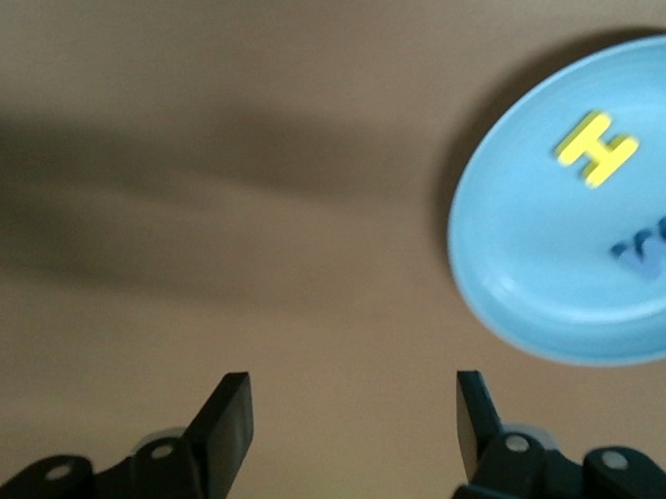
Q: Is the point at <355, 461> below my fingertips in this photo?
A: yes
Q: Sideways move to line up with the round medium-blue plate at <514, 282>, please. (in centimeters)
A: 8.8 centimeters to the right
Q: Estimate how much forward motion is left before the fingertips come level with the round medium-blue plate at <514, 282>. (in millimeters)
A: 138 millimeters
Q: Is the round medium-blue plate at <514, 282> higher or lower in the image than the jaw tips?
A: higher
